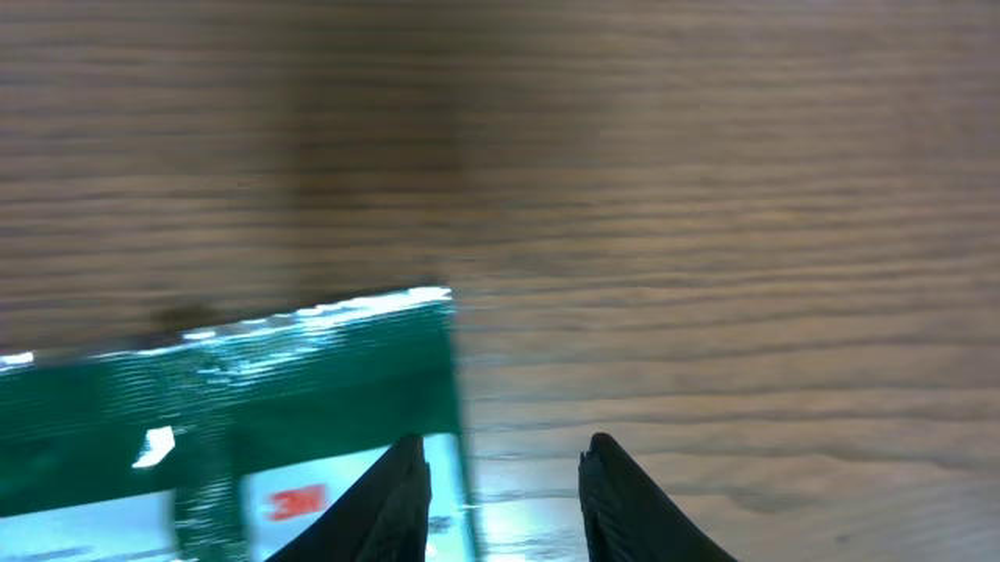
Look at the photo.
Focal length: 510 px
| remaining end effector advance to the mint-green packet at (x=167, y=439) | 37 millimetres |
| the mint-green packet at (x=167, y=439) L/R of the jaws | left |
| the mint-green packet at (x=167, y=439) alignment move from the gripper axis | left by 94 millimetres, down by 31 millimetres |
